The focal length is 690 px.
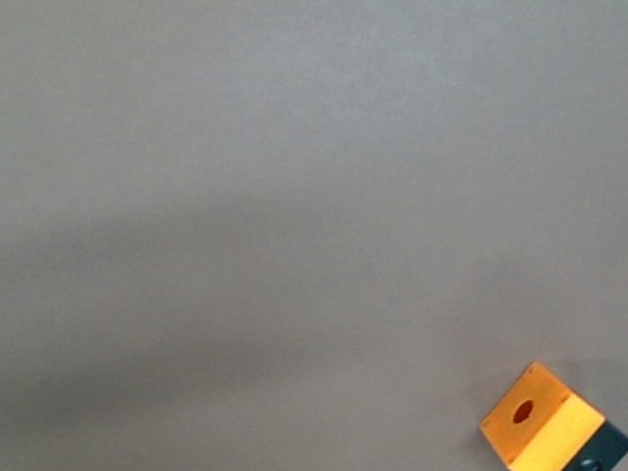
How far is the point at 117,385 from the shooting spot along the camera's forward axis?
1.732ft

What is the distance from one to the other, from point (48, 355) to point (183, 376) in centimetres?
10.4

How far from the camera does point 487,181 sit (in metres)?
0.520

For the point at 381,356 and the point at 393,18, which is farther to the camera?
the point at 381,356

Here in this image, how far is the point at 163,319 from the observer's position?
0.522m

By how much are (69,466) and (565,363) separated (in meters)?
0.408

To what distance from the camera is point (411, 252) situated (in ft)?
1.722

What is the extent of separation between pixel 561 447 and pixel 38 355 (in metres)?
0.396

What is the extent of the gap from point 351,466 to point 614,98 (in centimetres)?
35.2

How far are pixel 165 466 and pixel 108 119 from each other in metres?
0.273

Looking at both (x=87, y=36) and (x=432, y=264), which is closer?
(x=87, y=36)

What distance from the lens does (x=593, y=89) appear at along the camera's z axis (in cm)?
51.4

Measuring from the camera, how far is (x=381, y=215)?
520 mm

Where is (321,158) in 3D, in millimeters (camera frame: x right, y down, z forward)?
(5, -56, 511)

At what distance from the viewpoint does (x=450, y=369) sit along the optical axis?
54.1 centimetres

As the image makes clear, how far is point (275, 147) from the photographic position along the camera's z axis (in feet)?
1.666

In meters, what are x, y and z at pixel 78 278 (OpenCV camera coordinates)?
(-0.177, 0.033, 0.514)

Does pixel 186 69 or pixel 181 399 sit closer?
pixel 186 69

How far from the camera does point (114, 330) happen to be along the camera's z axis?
0.521 metres

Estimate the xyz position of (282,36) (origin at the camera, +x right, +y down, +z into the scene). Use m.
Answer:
(-0.022, -0.140, 0.497)

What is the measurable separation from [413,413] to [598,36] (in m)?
0.319
